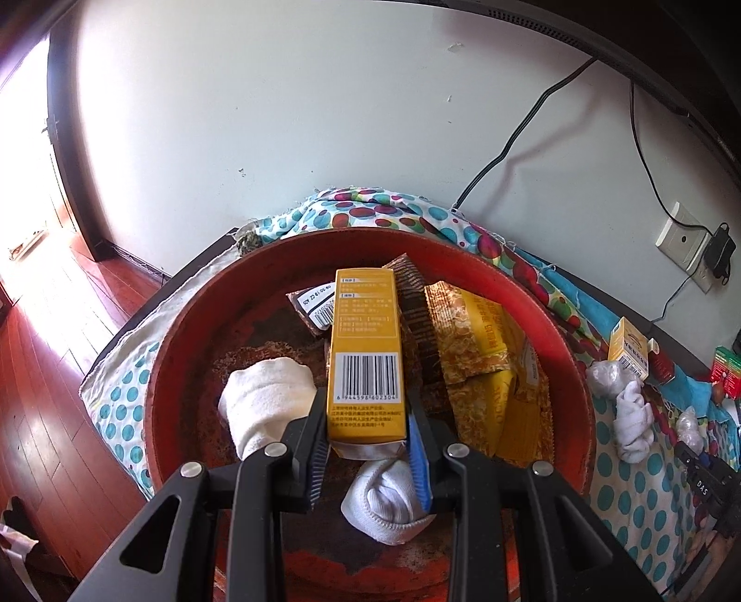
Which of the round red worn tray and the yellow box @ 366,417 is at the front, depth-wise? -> The yellow box
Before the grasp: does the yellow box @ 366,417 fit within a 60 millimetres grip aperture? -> Yep
